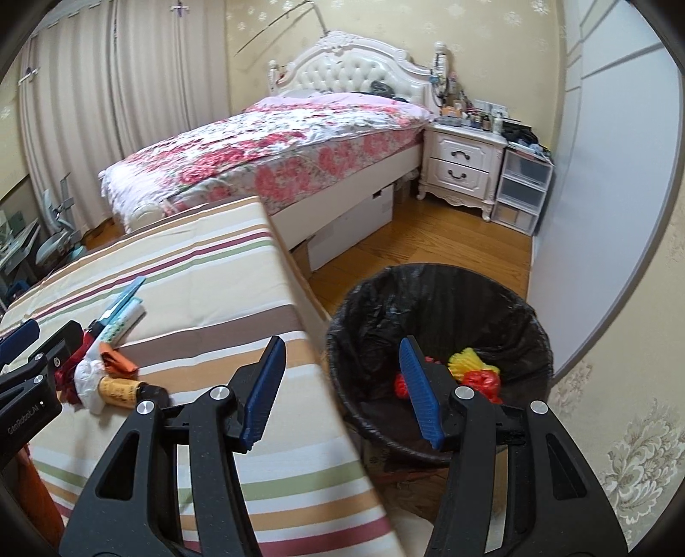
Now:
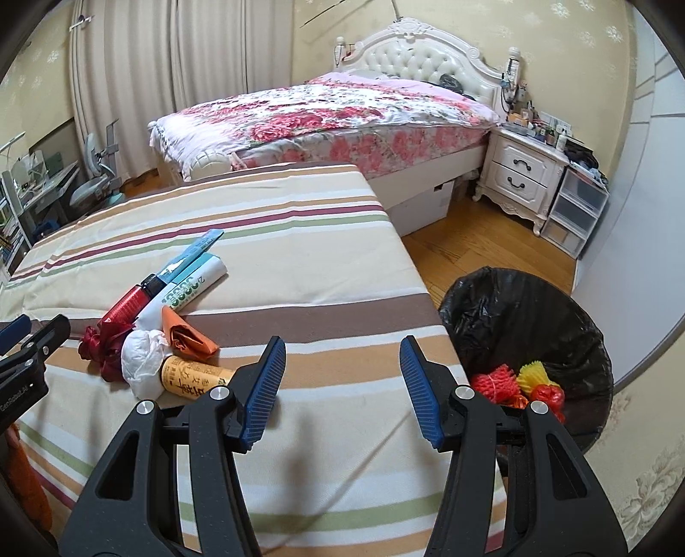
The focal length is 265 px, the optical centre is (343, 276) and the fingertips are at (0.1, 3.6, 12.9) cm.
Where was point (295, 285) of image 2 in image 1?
[188, 313]
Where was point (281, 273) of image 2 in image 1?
[180, 305]
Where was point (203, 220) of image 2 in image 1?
[133, 269]
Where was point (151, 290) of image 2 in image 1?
[95, 332]
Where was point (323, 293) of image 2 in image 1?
[207, 317]
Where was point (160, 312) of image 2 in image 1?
[99, 347]
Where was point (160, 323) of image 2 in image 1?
[99, 355]
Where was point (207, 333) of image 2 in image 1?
[131, 359]
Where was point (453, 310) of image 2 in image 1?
[350, 314]
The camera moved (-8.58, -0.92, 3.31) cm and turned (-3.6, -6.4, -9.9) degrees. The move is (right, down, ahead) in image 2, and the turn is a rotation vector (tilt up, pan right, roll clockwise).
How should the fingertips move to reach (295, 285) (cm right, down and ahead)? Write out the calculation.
In image 1: (188, 313)
Lens distortion: too large to triangulate
Estimated depth ≈ 19.8 cm
Right of the camera = (x - centre x) · depth / focal length = (295 - 343) · 19.8 / 265 = -3.6 cm
Down from the camera = (y - centre y) · depth / focal length = (285 - 276) · 19.8 / 265 = 0.7 cm
From the fingertips = (right, down, depth) - fingertips = (-3.6, 0.7, 19.8) - (0.1, 3.6, 12.9) = (-3.7, -2.9, 6.9) cm
Is that point where the fingertips would close? no
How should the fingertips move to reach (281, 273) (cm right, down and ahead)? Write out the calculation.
In image 1: (180, 305)
Lens distortion: too large to triangulate
Estimated depth ≈ 20.8 cm
Right of the camera = (x - centre x) · depth / focal length = (281 - 343) · 20.8 / 265 = -4.9 cm
Down from the camera = (y - centre y) · depth / focal length = (273 - 276) · 20.8 / 265 = -0.2 cm
From the fingertips = (right, down, depth) - fingertips = (-4.9, -0.2, 20.8) - (0.1, 3.6, 12.9) = (-5.0, -3.8, 7.9) cm
Is that point where the fingertips would close? no
